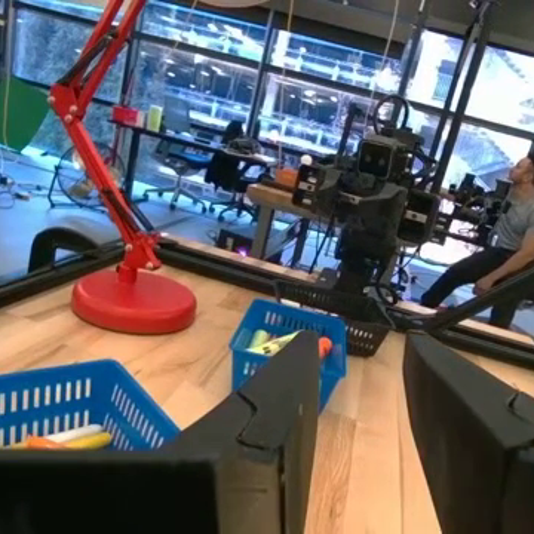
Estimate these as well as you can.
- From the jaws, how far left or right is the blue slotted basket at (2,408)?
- left by 0.223m
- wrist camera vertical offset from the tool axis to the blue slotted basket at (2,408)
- down by 0.139m
